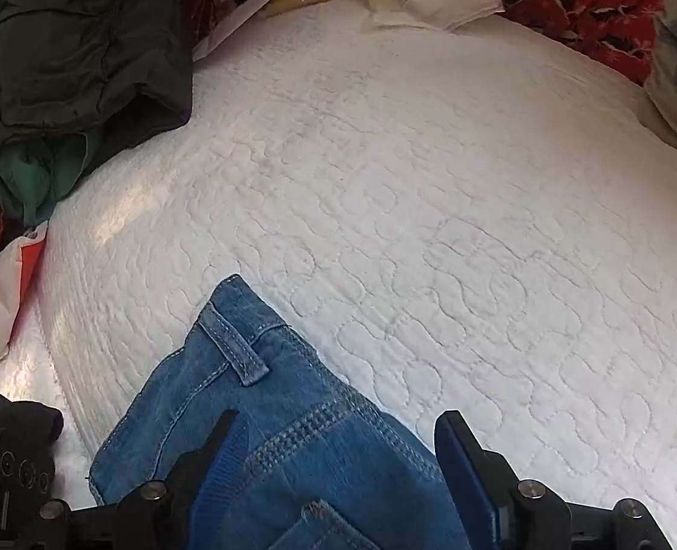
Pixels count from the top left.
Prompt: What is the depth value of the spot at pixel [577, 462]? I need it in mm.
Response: 119 millimeters.

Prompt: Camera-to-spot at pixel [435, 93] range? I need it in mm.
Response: Roughly 234 millimeters from the viewpoint.

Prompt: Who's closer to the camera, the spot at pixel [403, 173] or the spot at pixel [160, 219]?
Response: The spot at pixel [403, 173] is closer.

